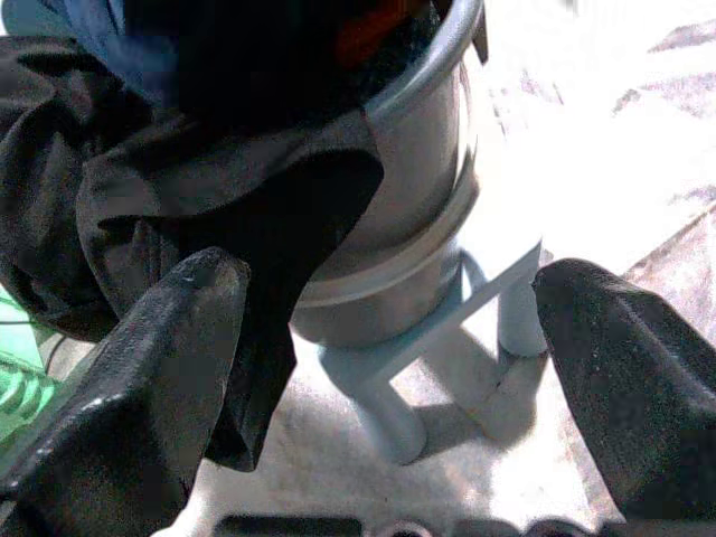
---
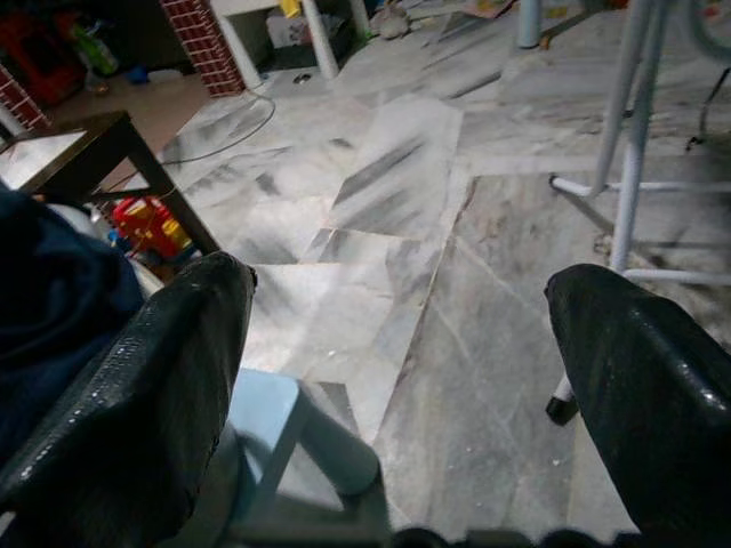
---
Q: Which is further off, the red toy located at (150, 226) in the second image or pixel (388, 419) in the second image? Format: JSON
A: {"answer": "red toy located at (150, 226) in the second image"}
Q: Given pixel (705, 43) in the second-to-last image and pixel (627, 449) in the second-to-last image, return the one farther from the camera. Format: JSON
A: {"answer": "pixel (705, 43) in the second-to-last image"}
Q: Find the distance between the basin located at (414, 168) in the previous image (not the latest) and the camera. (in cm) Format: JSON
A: {"answer_cm": 28.6}
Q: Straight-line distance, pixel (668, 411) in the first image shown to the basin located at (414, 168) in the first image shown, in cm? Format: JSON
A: {"answer_cm": 23.9}
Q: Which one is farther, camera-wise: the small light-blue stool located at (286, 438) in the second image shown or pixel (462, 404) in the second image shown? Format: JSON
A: {"answer": "pixel (462, 404) in the second image shown"}
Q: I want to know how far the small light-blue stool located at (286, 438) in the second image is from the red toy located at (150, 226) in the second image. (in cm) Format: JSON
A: {"answer_cm": 88.5}
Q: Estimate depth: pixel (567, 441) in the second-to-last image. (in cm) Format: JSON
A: {"answer_cm": 60.5}
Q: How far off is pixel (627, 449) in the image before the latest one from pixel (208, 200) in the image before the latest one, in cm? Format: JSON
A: {"answer_cm": 16.5}
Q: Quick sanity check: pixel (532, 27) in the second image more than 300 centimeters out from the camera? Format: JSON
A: {"answer": false}
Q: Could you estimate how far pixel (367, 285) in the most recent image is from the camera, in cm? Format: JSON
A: {"answer_cm": 100.6}
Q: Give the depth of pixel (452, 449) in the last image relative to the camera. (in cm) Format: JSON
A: {"answer_cm": 73.7}
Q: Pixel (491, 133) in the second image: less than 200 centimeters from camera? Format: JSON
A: {"answer": true}
